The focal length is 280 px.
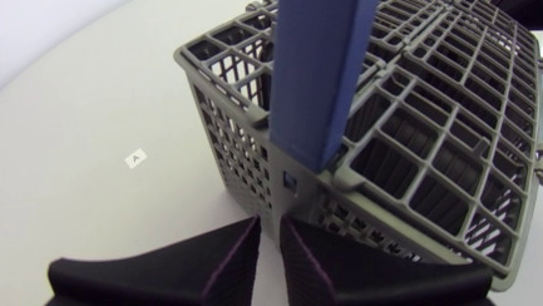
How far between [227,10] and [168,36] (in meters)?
0.10

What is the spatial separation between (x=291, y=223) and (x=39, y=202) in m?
0.25

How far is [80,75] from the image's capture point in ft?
1.01

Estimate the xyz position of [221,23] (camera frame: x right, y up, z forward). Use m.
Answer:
(-0.069, 0.178, 0.357)

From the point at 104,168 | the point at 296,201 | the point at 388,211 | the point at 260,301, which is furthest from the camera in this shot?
the point at 104,168

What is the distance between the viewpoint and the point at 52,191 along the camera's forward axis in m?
0.21

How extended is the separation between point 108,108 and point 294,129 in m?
0.26

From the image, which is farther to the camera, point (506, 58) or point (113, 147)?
point (113, 147)

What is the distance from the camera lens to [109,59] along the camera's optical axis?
32.4 centimetres

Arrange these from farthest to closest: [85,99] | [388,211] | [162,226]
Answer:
[85,99]
[162,226]
[388,211]

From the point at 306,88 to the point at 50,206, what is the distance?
255 millimetres

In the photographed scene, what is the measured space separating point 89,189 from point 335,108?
0.23 metres

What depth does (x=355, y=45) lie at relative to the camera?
5.4 cm

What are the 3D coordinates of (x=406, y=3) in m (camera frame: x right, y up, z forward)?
(0.080, 0.088, 0.137)

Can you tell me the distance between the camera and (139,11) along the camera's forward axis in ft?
1.33

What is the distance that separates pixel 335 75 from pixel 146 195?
19.1 cm

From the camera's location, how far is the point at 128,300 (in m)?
0.04

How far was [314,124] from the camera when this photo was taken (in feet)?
0.23

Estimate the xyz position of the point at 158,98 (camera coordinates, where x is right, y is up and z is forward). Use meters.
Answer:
(-0.115, 0.055, 0.270)

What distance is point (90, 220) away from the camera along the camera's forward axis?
0.628ft

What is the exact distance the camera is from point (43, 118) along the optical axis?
26.6 cm

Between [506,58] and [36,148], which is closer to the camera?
[506,58]

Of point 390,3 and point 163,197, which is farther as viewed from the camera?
point 163,197
